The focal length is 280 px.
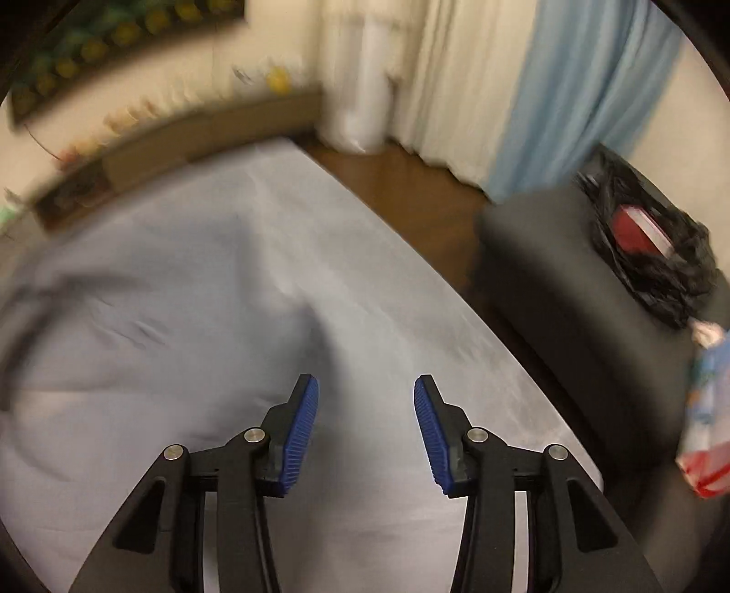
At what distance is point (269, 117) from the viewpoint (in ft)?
3.547

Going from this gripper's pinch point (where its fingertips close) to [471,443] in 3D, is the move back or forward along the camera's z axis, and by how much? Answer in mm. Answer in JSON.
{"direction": "back", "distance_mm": 59}

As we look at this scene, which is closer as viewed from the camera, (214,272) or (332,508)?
(332,508)

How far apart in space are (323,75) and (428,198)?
91.6 centimetres

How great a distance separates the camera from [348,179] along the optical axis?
1200 mm

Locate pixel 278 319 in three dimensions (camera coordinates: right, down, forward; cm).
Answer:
(-7.5, 1.2, 23.8)

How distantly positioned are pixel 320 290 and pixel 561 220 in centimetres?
60.3

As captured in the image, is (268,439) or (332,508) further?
(332,508)

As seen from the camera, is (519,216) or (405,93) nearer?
(519,216)

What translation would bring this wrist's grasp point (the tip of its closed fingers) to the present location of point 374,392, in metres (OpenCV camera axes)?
(0.006, 0.029, 0.078)

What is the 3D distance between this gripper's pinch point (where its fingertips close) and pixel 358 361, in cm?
9.2

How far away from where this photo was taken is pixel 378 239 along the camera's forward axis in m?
0.306

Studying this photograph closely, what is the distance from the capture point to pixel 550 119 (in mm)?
1015

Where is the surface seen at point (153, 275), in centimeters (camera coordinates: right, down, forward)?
(-23.9, -3.4, 25.4)

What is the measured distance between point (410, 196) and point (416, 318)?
40.83 inches

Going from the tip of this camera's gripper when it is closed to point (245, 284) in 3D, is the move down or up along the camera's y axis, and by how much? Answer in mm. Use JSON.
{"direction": "up", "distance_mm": 57}

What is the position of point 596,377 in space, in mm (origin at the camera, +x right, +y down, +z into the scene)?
(477, 146, 422)

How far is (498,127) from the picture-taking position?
1116 millimetres

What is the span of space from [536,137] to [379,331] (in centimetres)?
158.0

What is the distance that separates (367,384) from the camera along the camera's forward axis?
210mm

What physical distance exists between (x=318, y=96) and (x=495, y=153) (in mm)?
954

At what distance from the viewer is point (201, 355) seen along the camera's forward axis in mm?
210

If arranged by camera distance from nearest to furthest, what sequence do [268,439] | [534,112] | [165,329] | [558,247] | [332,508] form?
1. [268,439]
2. [332,508]
3. [165,329]
4. [558,247]
5. [534,112]

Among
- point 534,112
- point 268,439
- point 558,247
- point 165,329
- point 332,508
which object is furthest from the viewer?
point 534,112

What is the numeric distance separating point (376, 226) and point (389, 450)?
24.1 centimetres

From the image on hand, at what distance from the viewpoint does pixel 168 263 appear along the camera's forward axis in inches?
10.47

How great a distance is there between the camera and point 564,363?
495mm
